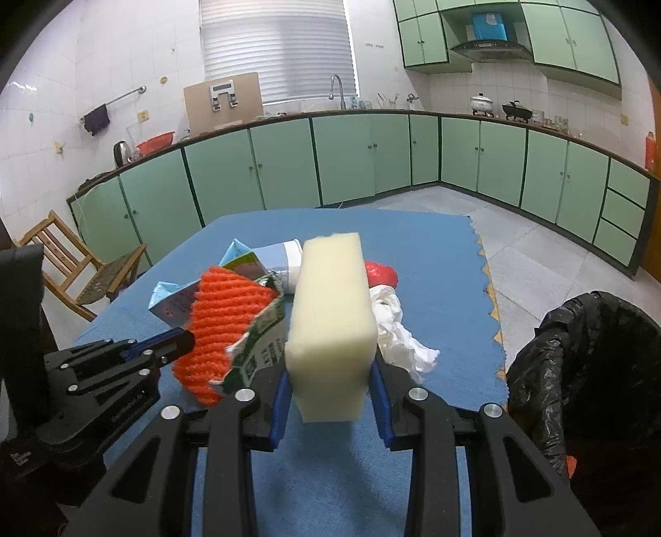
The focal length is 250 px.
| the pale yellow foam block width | 3.4 cm |
